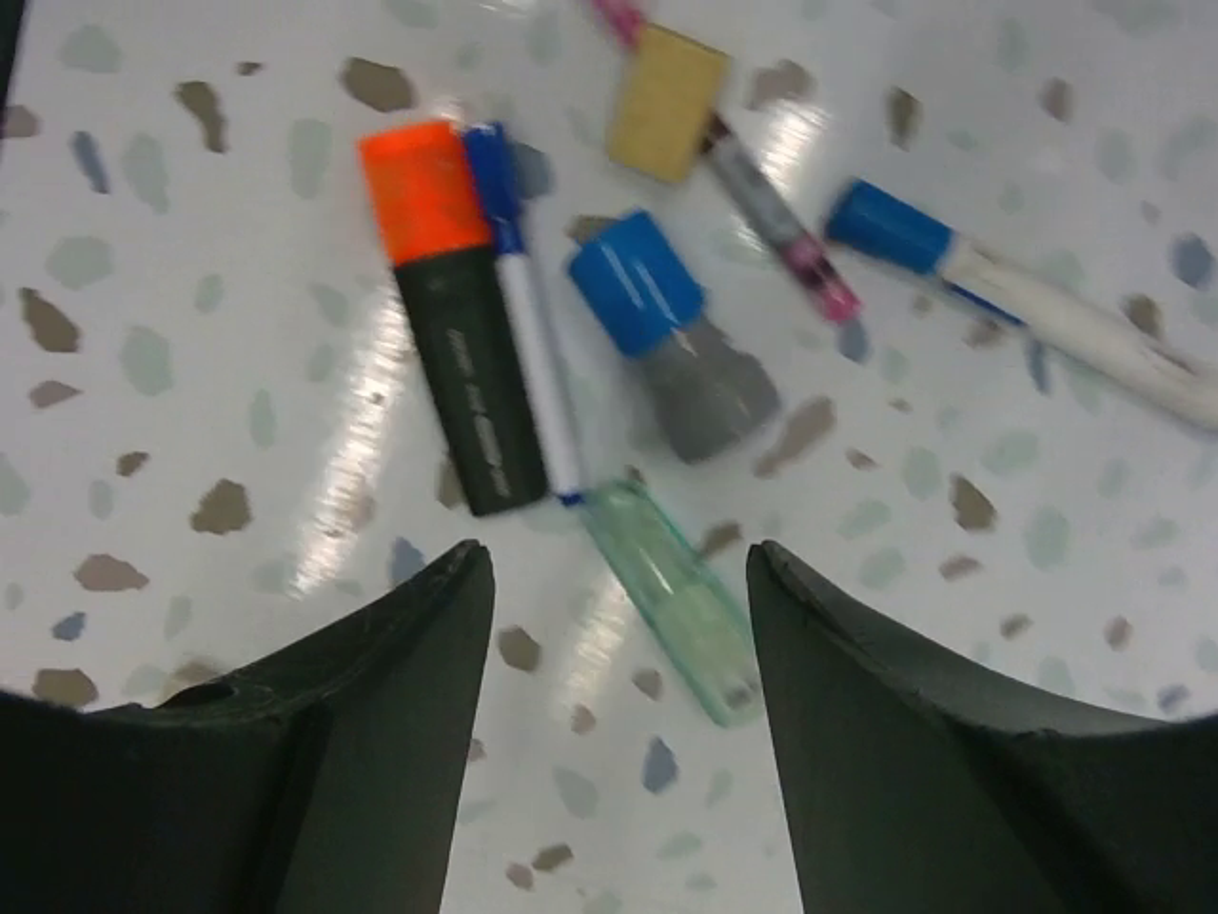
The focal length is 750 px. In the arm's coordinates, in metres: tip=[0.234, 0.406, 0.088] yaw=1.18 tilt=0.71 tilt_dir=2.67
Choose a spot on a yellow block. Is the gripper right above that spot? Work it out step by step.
Yellow block: pixel (674, 80)
Spot straight below the gripper: (602, 489)
Gap right in the picture ~ 0.018 m
Gap up in the picture ~ 0.106 m
Picture right, in the arm's axes = (cos(yaw), sin(yaw)) = (cos(1.18), sin(1.18)) = (0.381, 0.925)
Picture up, in the arm's axes = (-sin(yaw), cos(yaw)) = (-0.925, 0.381)
Move = gap right * picture right + gap up * picture up = 0.018 * (0.381, 0.925) + 0.106 * (-0.925, 0.381) = (-0.091, 0.057) m
Target = tip + move = (0.234, 0.406) + (-0.091, 0.057) = (0.143, 0.463) m
Length of the move = sqrt((-0.091)**2 + 0.057**2) = 0.107 m
Lined up (within 0.02 m)? 0.107 >= 0.02, so no
